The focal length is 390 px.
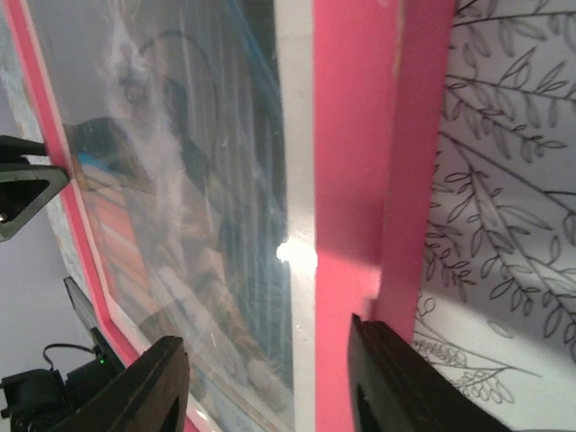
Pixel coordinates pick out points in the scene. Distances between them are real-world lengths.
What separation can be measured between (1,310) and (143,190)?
71.5cm

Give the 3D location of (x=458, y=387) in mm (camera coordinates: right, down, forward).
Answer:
(46, 46, 107)

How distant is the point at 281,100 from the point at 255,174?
0.031 metres

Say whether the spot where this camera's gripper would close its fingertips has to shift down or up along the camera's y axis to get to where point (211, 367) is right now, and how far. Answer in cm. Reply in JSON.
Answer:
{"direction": "down", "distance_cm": 5.5}

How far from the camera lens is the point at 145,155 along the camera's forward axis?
0.666ft

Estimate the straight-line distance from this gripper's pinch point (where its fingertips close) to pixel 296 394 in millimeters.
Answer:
75

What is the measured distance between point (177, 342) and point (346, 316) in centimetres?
4.8

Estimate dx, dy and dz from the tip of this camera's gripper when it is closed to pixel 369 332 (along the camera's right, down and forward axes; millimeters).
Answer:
(23, -10, -10)

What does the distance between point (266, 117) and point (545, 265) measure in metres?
0.081

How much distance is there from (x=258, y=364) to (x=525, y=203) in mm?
134

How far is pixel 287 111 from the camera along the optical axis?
11.2 cm

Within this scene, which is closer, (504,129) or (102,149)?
(504,129)

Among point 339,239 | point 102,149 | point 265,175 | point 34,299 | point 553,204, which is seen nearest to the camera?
point 553,204

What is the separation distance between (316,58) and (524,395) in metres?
0.094

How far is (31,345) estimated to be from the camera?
761 millimetres

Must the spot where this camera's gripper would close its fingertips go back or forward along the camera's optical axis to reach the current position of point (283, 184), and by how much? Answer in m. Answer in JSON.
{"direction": "forward", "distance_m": 0.029}

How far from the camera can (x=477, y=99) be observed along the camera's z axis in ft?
0.265

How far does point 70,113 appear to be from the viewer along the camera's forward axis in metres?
0.274

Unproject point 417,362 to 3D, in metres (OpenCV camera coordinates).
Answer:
(0.023, 0.026, 0.071)

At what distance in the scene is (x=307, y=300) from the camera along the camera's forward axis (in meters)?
0.132

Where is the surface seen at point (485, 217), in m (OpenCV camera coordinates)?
(0.043, 0.000, 0.087)

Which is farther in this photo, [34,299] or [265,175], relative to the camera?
[34,299]

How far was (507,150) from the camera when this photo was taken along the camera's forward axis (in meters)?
0.080

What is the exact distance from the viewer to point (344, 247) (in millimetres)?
104

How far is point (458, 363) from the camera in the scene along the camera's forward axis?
0.104 metres

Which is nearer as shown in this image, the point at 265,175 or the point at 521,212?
the point at 521,212

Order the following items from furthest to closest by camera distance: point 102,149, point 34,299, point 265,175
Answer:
1. point 34,299
2. point 102,149
3. point 265,175
